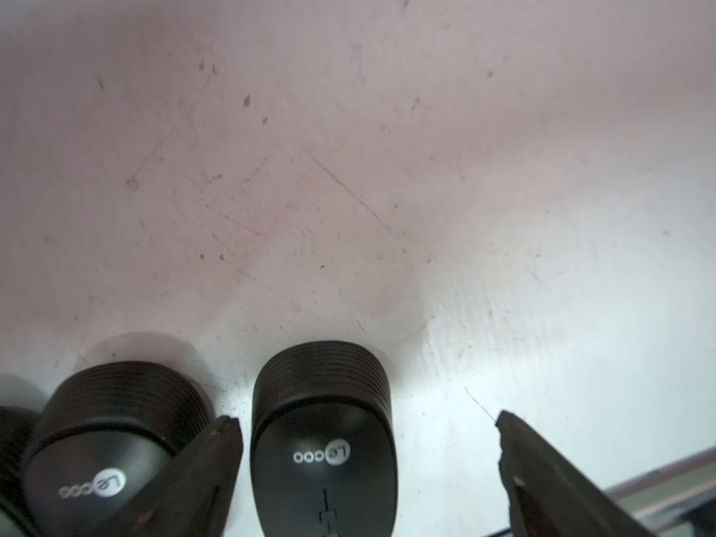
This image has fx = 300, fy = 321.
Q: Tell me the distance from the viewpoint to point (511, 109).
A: 131mm
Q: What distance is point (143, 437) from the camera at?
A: 112mm
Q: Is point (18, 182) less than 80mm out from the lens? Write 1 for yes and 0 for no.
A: 0
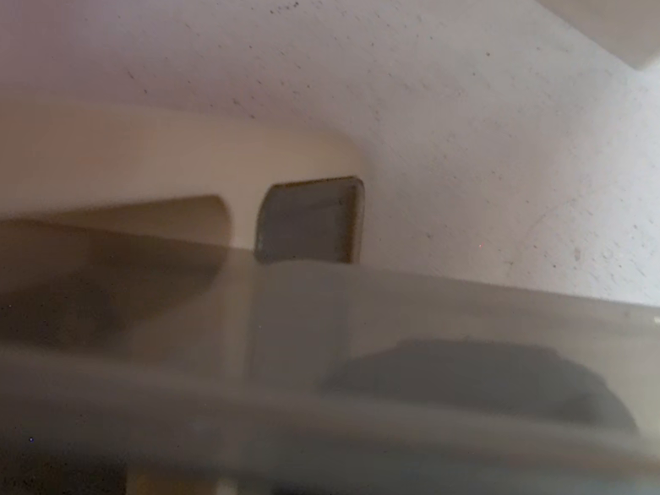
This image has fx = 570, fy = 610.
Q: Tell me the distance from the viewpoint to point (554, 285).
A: 167mm
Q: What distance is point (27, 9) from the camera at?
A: 214mm
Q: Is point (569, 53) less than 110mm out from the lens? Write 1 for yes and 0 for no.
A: 0
